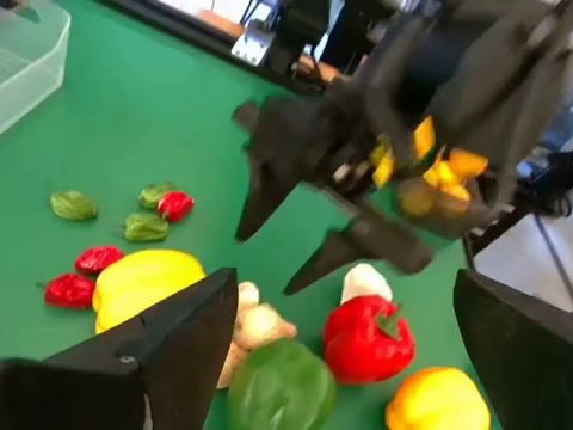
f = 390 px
To slide the red pepper @ (369,336) toward the green pepper @ (281,394), which way should I push it, left or right, from the camera's view?
1: right
2: left
-> 2: left
If you cropped inward from the left edge of this photo, which would be cut off first, the green pepper @ (281,394) or the red pepper @ (369,336)?
1: the red pepper
2: the green pepper
-> 2: the green pepper
